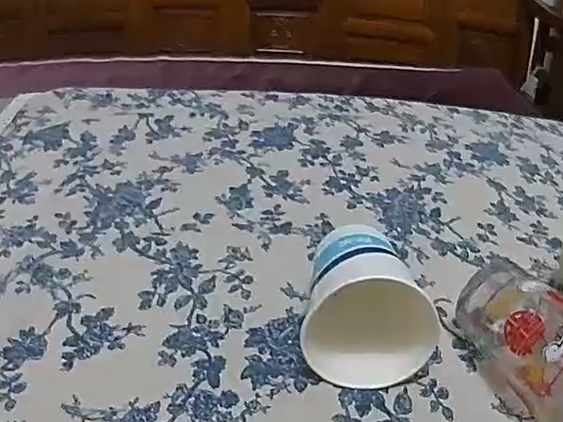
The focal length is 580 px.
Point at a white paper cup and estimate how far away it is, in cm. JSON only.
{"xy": [369, 330], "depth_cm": 30.0}
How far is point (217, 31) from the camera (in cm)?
123.5
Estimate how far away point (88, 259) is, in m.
0.391
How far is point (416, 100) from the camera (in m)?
1.061
